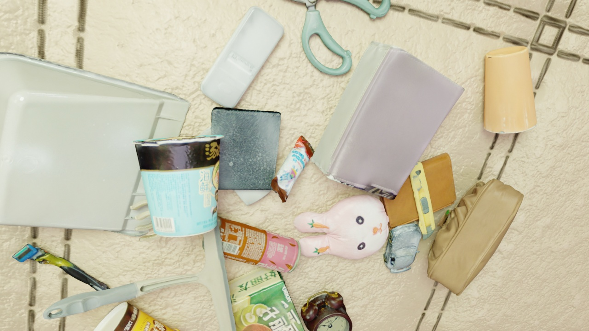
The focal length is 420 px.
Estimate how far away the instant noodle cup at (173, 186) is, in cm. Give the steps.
Edges: (178, 137), (178, 237)
Physical size ≈ 12.7 cm
Size in the image = 237 − 137 = 100 px
Distance = focal length × physical size ÷ size in the image = 420 × 12.7 ÷ 100 = 53.3 cm
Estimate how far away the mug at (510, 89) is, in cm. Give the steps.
Edges: (510, 46), (510, 133)
Physical size ≈ 13.8 cm
Size in the image = 133 − 46 = 87 px
Distance = focal length × physical size ÷ size in the image = 420 × 13.8 ÷ 87 = 66.6 cm
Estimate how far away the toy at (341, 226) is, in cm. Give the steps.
Edges: (294, 225), (388, 226)
Physical size ≈ 15.6 cm
Size in the image = √((388 − 294)² + (226 − 225)²) = 94 px
Distance = focal length × physical size ÷ size in the image = 420 × 15.6 ÷ 94 = 69.7 cm
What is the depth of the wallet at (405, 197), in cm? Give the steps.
Edges: (384, 206), (452, 174)
Physical size ≈ 13.1 cm
Size in the image = √((452 − 384)² + (206 − 174)²) = 75 px
Distance = focal length × physical size ÷ size in the image = 420 × 13.1 ÷ 75 = 73.4 cm
